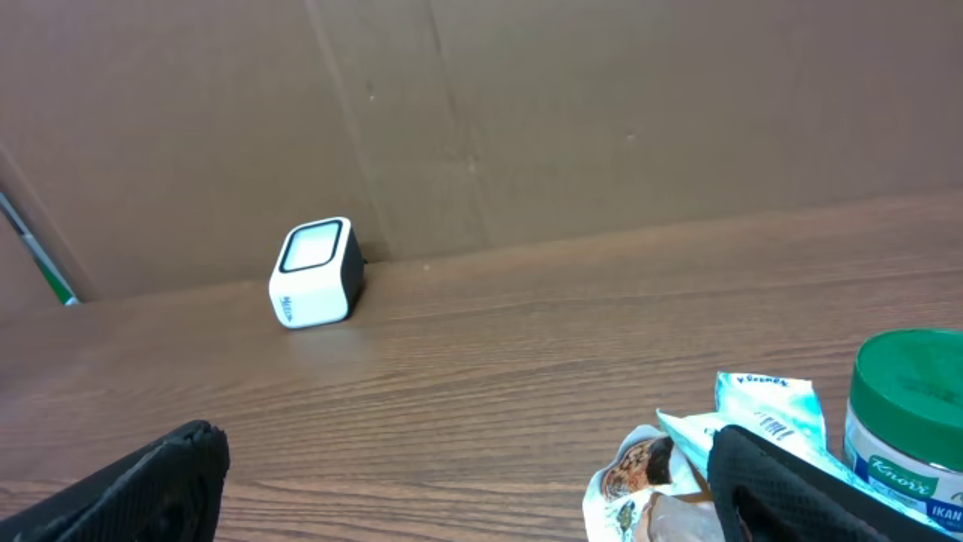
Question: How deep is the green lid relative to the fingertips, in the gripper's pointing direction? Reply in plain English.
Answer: Roughly 100 mm.

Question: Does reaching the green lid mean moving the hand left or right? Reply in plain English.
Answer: Right, as far as I can tell.

